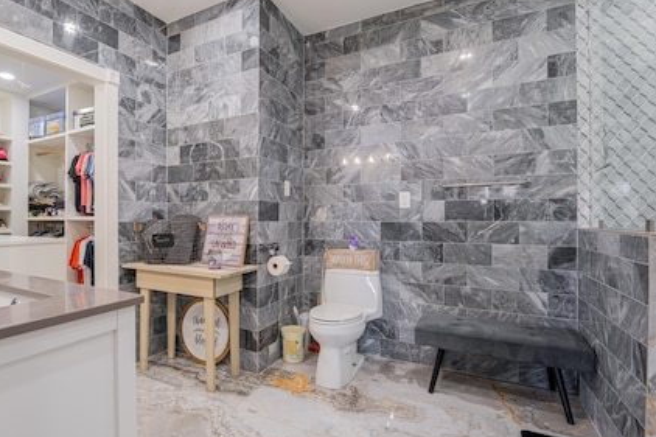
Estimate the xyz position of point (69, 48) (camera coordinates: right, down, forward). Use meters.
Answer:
(-1.71, -1.12, 2.12)

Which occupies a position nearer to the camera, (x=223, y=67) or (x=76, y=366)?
(x=76, y=366)

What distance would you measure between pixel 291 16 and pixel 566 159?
2.24m

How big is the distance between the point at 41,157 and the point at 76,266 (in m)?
2.00

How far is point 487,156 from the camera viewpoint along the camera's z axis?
2.63 metres

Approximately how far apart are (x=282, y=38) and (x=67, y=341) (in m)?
2.68

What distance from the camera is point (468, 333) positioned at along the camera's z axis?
2276mm

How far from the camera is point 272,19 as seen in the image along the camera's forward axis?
2648mm

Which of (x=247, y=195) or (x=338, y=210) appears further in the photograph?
(x=338, y=210)

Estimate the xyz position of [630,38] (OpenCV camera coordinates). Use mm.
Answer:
(1545, -946, 2081)

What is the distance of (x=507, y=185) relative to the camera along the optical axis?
8.52ft

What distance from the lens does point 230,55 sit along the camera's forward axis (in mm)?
2539

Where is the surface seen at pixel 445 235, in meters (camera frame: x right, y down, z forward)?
(0.82, 0.12, 2.73)

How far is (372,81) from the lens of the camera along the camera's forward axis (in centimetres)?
293

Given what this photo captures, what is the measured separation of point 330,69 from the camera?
307 centimetres

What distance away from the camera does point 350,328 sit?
2.35 m

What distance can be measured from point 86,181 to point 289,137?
1761 mm

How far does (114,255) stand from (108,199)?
407 millimetres

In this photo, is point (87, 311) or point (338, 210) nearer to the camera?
point (87, 311)

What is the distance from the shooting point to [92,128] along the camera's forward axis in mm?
2828

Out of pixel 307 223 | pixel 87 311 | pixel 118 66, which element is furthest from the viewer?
pixel 307 223

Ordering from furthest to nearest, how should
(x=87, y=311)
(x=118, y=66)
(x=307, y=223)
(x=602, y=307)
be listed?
(x=307, y=223), (x=118, y=66), (x=602, y=307), (x=87, y=311)

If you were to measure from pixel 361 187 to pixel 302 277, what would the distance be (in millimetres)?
920
